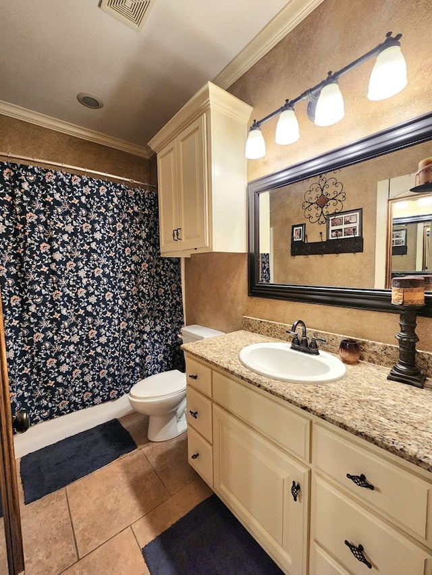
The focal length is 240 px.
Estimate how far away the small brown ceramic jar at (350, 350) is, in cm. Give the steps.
Opposite edges: (349, 338), (349, 364)
Actual size ≈ 11.9 cm
Size in pixels = 364 - 338 = 26 px
Distance = focal length * actual size / size in pixels = 240 * 11.9 / 26 = 109.8 cm
